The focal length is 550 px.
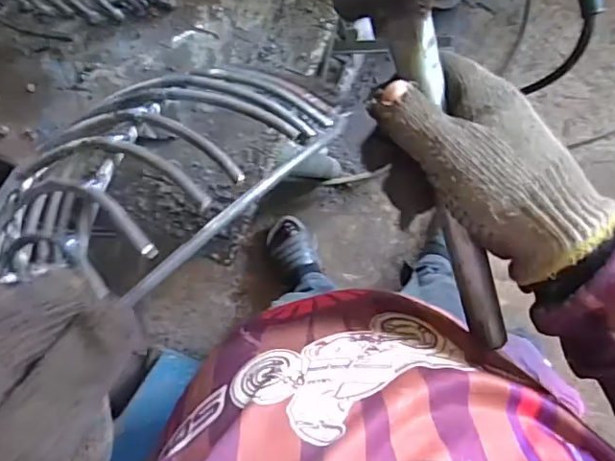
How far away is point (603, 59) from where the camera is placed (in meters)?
1.15

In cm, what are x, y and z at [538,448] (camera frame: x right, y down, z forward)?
(11.7, 11.0, 28.1)

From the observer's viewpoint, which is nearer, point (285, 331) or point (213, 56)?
point (285, 331)

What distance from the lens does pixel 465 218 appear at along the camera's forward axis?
0.940 feet

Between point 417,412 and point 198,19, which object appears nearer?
point 417,412

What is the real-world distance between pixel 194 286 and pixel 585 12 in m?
1.18

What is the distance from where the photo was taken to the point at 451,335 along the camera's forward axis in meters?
0.34

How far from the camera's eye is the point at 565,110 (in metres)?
1.18

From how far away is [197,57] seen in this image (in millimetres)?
382

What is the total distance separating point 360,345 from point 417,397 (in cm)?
4.6

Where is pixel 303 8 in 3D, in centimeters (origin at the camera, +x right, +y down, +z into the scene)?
(-0.3, -15.2, 36.5)

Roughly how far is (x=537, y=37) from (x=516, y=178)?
1.06 meters

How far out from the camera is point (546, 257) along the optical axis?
277 millimetres

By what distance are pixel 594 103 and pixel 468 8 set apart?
346mm

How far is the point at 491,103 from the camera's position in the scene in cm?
28.4

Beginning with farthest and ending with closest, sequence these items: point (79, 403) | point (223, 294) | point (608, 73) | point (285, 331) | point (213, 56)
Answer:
1. point (223, 294)
2. point (608, 73)
3. point (213, 56)
4. point (285, 331)
5. point (79, 403)

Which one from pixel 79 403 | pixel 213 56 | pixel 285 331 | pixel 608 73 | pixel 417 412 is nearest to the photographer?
pixel 79 403

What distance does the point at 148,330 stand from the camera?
1384mm

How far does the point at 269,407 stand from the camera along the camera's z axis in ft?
0.90

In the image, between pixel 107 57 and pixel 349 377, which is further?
pixel 107 57

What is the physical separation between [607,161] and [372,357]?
1098mm

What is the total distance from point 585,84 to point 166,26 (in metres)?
1.07

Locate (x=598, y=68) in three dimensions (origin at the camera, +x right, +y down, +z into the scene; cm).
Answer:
(63.1, -35.2, 115.5)
